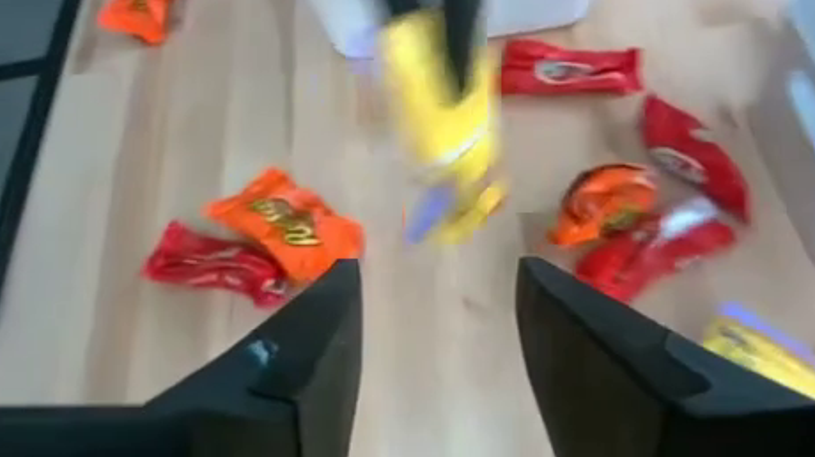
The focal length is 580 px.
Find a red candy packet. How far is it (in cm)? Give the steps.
Location: (683, 149)
Opposite edges: (641, 117), (747, 189)
Size in the image = √((747 - 641)² + (189 - 117)²) = 128 px
Actual size ≈ 6.8 cm
Distance from the camera = focal length · actual size / size in the image = 580 · 6.8 / 128 = 30.8 cm
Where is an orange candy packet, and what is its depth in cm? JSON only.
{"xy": [279, 213], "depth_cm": 32.3}
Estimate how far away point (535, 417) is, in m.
0.270
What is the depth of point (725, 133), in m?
0.323
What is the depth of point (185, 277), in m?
0.320
